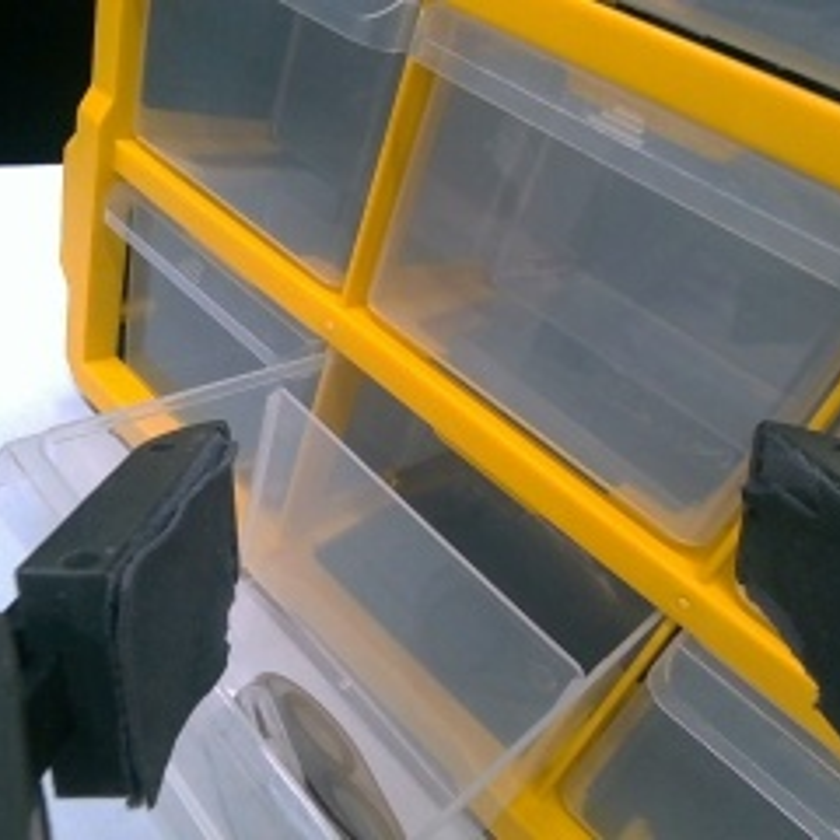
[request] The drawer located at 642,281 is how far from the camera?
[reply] 164 mm
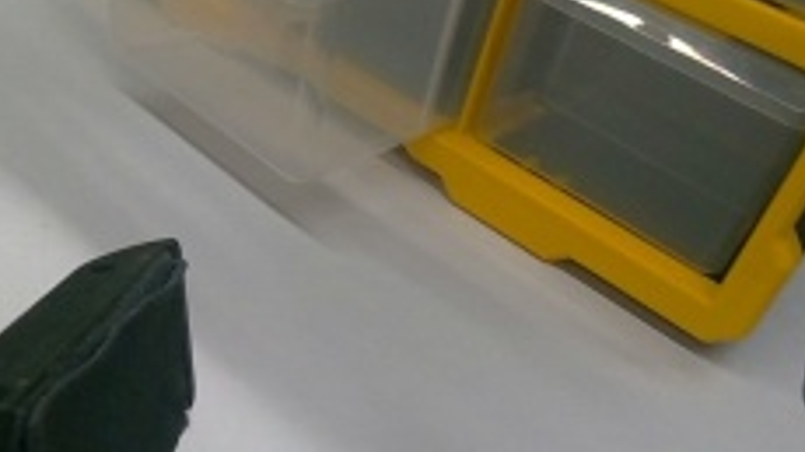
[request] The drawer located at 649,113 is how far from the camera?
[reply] 269 mm
